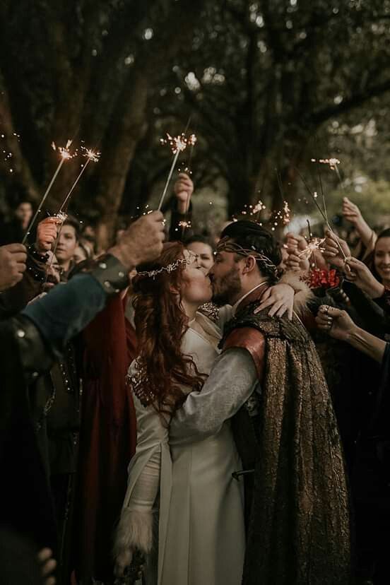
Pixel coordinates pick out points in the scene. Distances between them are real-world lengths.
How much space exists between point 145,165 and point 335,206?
13.7 meters

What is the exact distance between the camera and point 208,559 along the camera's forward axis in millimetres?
3586

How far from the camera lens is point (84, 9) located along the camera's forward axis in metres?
11.2

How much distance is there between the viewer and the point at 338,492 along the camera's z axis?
354 centimetres

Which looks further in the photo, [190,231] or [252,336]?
[190,231]

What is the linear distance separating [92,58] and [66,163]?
7.07 feet

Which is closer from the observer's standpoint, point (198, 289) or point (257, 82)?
point (198, 289)

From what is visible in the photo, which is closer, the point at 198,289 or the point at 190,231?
the point at 198,289

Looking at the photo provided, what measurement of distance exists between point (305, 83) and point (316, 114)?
2.46 feet

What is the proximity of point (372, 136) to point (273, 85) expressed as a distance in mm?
7561

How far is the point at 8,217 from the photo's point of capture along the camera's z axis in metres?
8.52

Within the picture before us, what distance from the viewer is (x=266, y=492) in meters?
3.40

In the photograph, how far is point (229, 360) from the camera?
11.7 feet

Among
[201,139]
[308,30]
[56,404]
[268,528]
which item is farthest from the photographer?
[201,139]

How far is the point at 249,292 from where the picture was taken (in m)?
3.98

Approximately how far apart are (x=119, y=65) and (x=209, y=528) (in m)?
9.32

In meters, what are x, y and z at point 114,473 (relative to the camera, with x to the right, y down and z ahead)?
(-0.44, 0.99, 3.89)

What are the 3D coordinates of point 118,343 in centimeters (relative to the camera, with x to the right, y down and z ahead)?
(-38, 25, 356)

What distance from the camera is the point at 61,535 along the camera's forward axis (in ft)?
13.8

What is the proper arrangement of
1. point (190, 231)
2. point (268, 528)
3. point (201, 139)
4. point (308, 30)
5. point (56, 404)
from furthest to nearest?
point (201, 139) → point (308, 30) → point (190, 231) → point (56, 404) → point (268, 528)

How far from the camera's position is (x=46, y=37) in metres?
10.7

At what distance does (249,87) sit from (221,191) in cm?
1130

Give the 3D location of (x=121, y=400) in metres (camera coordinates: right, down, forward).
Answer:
(-0.40, 0.59, 3.90)
